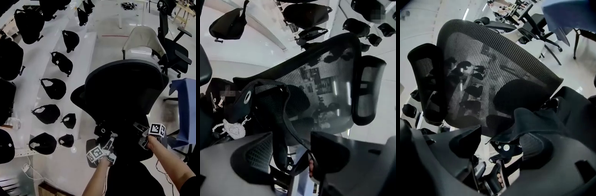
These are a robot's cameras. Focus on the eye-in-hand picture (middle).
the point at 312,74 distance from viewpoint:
237 millimeters.
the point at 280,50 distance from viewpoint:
1397 millimeters.
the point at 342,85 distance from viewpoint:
277 millimeters.
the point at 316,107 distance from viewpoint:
301 millimeters.
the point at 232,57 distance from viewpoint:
470 millimeters.
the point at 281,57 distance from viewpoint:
1458 millimeters.
